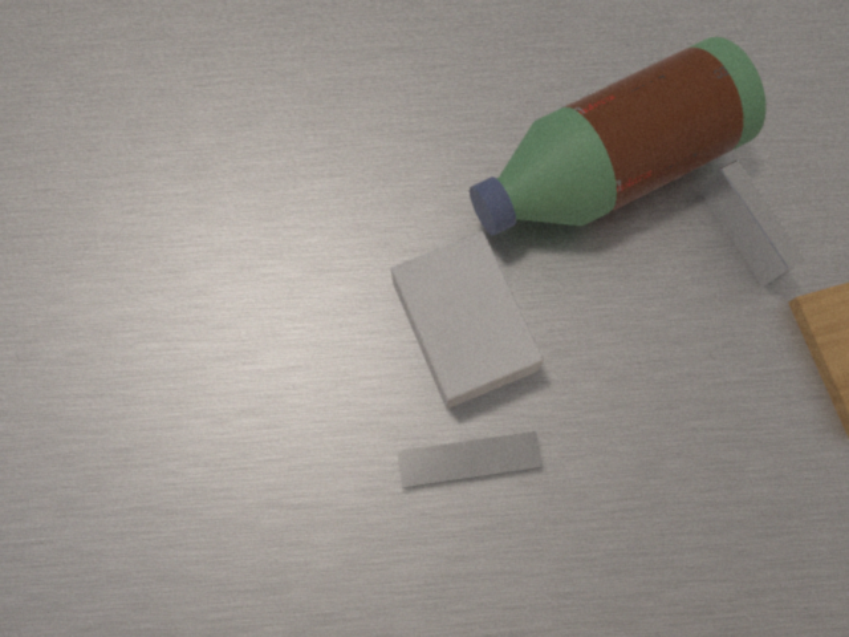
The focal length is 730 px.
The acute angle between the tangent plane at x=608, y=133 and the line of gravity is 83 deg.
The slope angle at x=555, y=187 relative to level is 45 deg.
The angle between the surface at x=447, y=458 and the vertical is 90 deg.
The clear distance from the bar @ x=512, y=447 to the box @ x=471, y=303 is 20 mm.
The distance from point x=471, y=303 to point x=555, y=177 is 80 mm.
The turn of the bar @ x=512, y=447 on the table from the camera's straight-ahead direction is 83 deg.
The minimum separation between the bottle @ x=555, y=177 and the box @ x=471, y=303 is 4 mm.
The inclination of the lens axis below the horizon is 74 deg.
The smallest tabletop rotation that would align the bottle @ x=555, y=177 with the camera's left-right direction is 28 deg.
